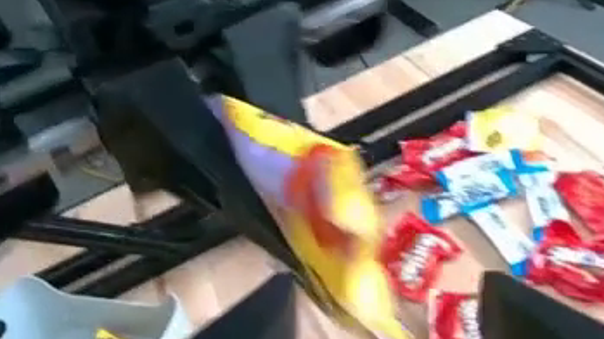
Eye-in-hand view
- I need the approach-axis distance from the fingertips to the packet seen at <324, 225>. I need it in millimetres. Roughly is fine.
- 29 millimeters
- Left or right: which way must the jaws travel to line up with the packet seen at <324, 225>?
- left
